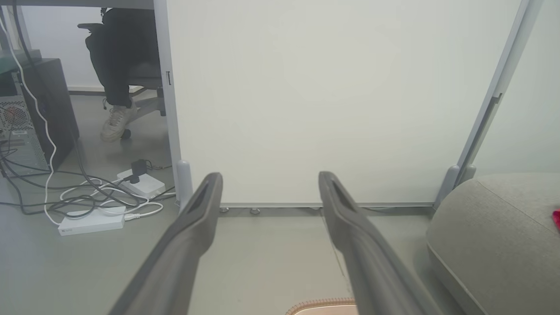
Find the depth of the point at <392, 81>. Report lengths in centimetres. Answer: The point at <392, 81> sits about 71.8 centimetres away.
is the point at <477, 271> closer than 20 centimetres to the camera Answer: no
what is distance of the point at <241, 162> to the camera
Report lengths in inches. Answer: About 30.7 inches from the camera.
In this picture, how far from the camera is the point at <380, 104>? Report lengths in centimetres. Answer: It's 74.6 centimetres away.
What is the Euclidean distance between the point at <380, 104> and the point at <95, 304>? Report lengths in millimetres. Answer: Close to 954 millimetres.
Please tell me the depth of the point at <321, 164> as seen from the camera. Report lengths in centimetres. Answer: 81.4 centimetres, roughly.
